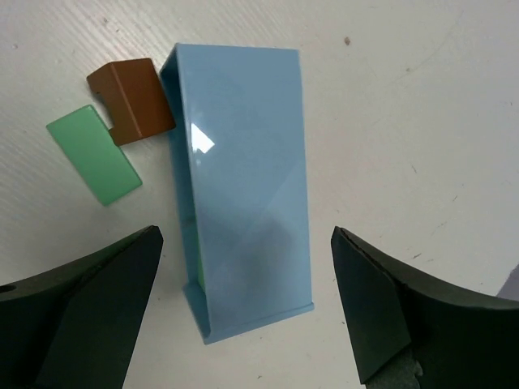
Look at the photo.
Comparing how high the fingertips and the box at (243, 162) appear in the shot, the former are lower.
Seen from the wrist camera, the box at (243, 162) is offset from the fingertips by 0.003 m to the left.
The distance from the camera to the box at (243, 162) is 0.177 m.
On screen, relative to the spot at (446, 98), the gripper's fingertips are lower.
